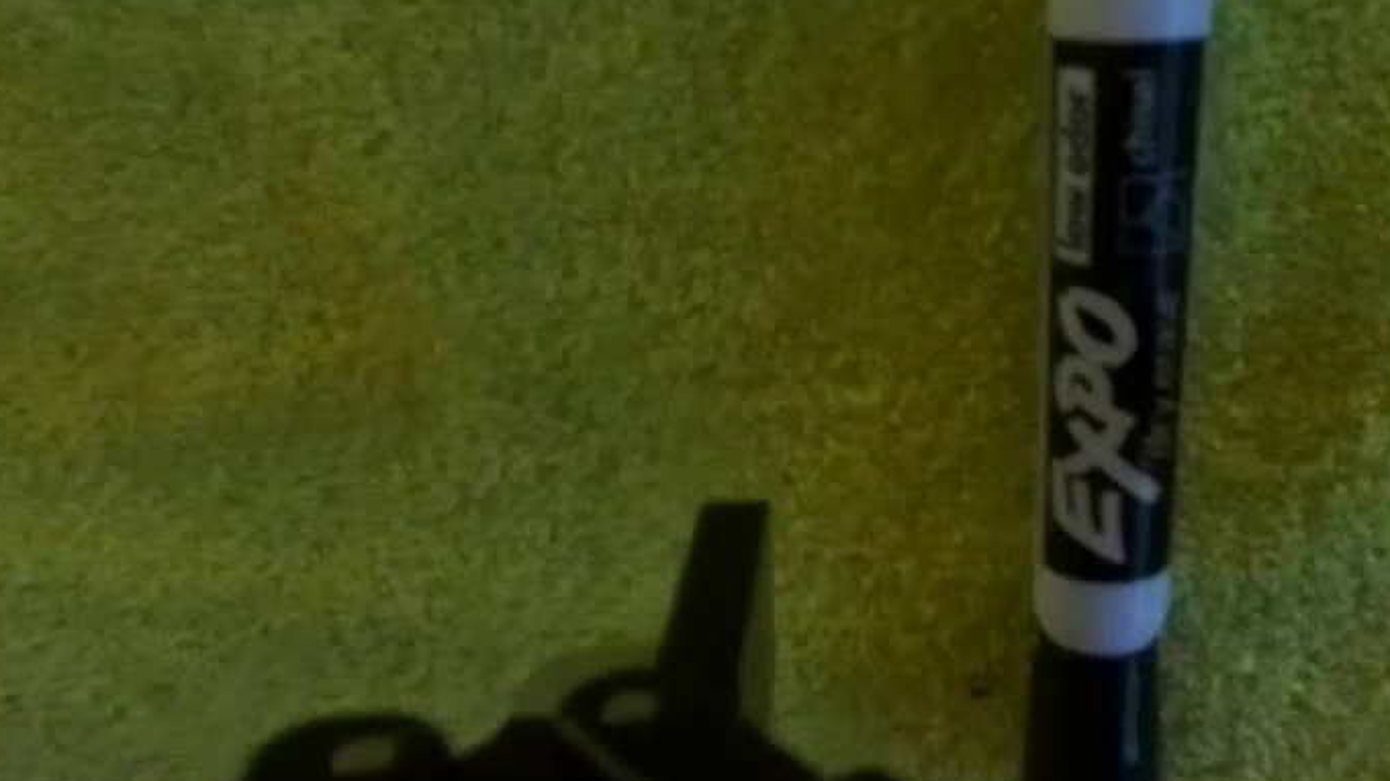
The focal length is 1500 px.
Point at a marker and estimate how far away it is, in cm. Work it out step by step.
Location: (1104, 315)
Opposite edges: (1045, 345), (1184, 349)
Size in pixels = √((1184 - 1045)² + (349 - 345)²) = 139 px
Real size ≈ 1.6 cm
Depth = focal length × real size / size in pixels = 1500 × 1.6 / 139 = 17.3 cm
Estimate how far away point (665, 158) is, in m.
0.195
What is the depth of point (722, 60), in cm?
18.9
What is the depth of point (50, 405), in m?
0.222
